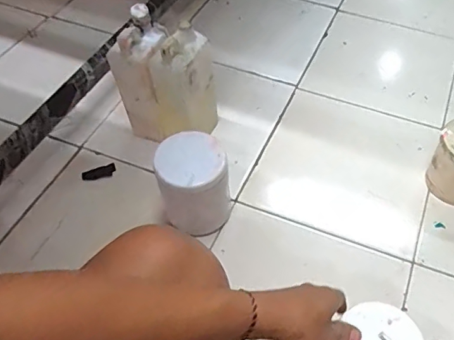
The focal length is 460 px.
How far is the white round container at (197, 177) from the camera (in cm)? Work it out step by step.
Edges: (192, 130), (192, 235)
Actual span ≈ 15.6 cm
Span in pixels = 235 - 130 = 105 px
Depth = focal length · actual span / span in pixels = 460 · 15.6 / 105 = 68.3 cm
